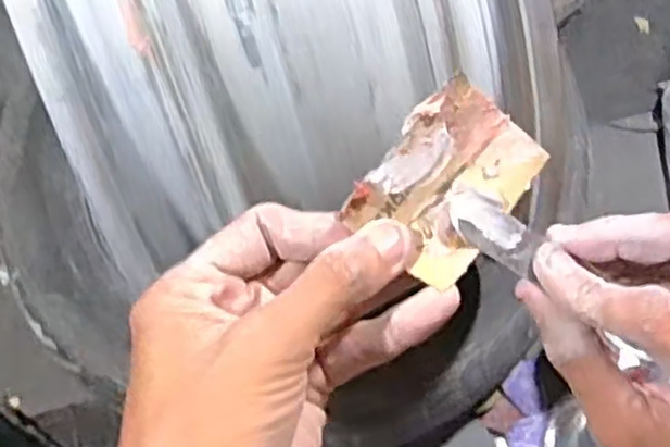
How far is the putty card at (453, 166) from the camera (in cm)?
28.6
